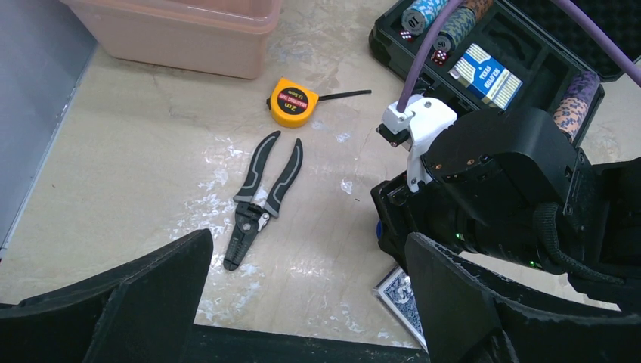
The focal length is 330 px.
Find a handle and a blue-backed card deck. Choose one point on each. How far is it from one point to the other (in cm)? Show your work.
Handle: at (286, 179), depth: about 39.3 cm
Blue-backed card deck: at (392, 291), depth: about 37.3 cm
Difference in the image plane: about 17.9 cm
Depth difference = 39.3 - 37.3 = 2.0 cm
Straight-line distance = sqrt(difference in the image plane^2 + depth difference^2) = sqrt(17.9^2 + 2.0^2) = 18.0 cm
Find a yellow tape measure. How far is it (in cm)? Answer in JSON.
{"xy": [292, 101], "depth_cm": 41.7}
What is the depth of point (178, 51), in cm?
37.6
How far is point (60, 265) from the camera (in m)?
0.326
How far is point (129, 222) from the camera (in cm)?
35.2
